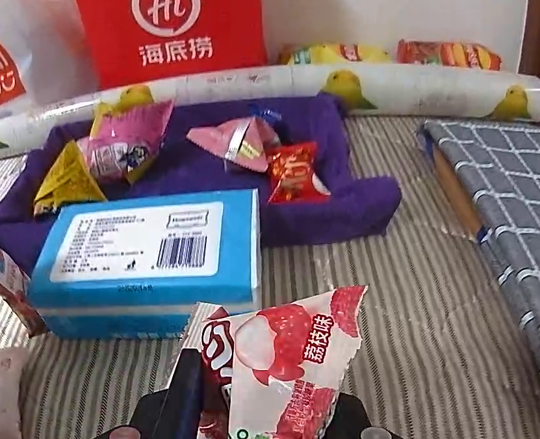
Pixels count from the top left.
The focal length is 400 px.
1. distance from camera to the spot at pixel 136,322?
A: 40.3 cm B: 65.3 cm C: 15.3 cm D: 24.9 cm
D
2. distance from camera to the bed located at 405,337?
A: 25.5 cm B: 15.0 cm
A
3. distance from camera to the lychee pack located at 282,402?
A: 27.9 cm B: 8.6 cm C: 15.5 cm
B
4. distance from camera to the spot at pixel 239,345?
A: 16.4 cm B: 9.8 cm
B
